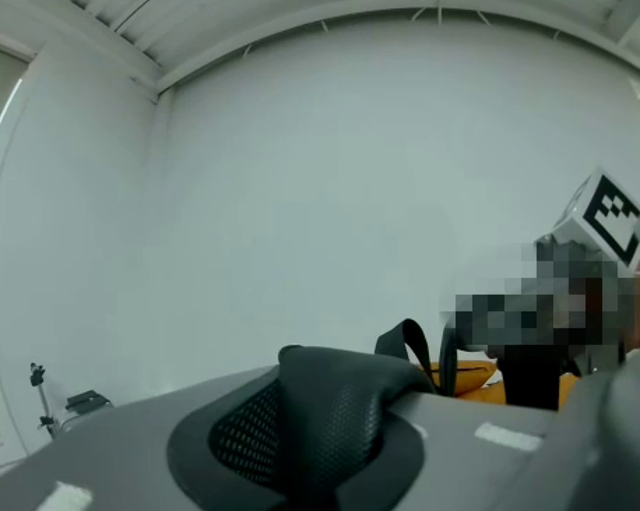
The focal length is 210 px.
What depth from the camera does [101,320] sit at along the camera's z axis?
84.1cm

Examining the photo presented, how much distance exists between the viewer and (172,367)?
1113 millimetres

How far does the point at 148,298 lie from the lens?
118.7cm

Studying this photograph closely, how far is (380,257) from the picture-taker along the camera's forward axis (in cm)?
91.4

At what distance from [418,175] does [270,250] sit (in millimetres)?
786

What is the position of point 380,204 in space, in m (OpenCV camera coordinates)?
(0.274, -0.229, 0.932)

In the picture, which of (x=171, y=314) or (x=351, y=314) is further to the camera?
(x=171, y=314)

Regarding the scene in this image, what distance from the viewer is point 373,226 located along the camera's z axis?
93.1 cm

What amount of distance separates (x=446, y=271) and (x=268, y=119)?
3.995ft

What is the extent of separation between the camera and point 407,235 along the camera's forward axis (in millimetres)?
897

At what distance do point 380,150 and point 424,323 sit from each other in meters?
0.811

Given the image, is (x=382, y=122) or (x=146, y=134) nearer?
(x=382, y=122)

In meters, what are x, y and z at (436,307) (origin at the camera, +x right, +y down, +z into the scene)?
(0.505, 0.219, 0.845)

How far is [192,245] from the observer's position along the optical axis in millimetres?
1135

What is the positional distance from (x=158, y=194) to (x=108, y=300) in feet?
2.633

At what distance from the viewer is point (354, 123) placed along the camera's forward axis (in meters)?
0.987

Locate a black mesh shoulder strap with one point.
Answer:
(324, 429)
